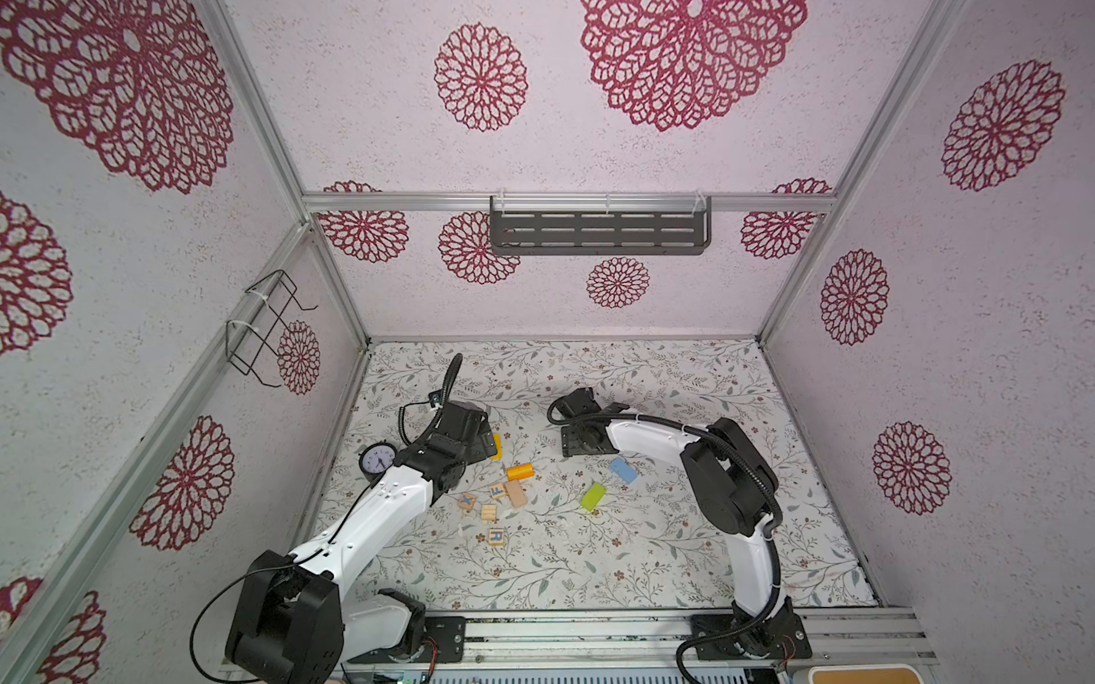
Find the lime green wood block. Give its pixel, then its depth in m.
(589, 501), 0.920 m
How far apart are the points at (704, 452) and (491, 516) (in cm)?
50.8
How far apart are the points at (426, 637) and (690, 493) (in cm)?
60.2
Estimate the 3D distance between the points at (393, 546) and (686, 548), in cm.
59.6
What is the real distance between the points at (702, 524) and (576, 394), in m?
0.397
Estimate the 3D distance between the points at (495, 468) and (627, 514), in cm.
31.0
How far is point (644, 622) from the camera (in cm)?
78.7
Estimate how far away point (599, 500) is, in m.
0.928
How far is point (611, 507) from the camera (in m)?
0.918
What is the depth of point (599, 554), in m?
0.854
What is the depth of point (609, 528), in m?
0.889
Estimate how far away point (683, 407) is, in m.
1.088
